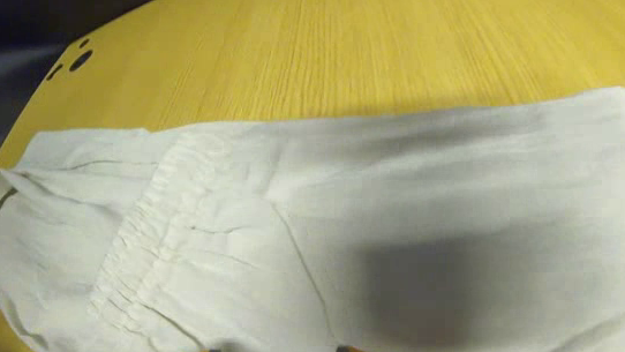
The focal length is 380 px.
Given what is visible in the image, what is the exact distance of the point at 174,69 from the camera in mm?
351

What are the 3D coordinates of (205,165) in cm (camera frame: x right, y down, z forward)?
(-6.8, -0.8, 22.9)

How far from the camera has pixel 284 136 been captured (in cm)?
21.8

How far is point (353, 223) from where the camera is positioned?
0.179 meters

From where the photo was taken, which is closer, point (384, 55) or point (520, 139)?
point (520, 139)

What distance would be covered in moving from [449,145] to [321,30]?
18.4 cm

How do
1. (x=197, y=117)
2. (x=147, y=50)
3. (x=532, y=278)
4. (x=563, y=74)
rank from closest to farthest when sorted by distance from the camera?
(x=532, y=278), (x=563, y=74), (x=197, y=117), (x=147, y=50)

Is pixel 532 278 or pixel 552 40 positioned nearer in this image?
pixel 532 278

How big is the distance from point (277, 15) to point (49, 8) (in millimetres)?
445

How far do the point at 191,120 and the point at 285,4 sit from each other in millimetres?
186

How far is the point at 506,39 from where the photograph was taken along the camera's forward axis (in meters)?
0.229

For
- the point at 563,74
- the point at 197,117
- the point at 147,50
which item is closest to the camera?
the point at 563,74

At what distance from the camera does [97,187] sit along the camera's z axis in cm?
25.5

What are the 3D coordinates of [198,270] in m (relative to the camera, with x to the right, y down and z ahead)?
(-0.062, 0.059, 0.189)

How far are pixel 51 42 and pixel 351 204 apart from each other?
0.673 metres

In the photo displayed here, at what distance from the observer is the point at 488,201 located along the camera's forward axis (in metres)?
0.164

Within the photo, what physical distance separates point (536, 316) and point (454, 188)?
0.079 meters

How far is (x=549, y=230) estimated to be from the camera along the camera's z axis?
14.7 centimetres

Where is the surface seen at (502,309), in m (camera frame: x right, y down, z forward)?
(0.083, 0.063, 0.135)

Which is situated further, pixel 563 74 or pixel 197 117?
pixel 197 117

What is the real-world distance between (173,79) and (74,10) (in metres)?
0.378

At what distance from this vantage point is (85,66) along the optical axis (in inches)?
18.37

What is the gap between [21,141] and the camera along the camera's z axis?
42.2 cm
